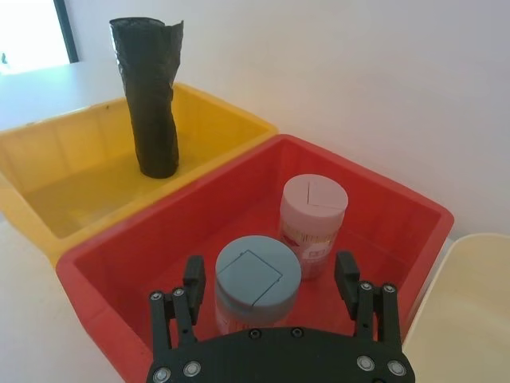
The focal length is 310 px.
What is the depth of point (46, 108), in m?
0.467
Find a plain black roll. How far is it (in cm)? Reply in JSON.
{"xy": [155, 96], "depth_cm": 29.7}
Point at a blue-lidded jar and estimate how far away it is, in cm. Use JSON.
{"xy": [256, 282], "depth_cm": 16.9}
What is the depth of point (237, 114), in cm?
36.0
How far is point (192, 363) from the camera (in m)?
0.101
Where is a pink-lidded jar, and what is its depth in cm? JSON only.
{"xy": [312, 216], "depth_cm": 21.8}
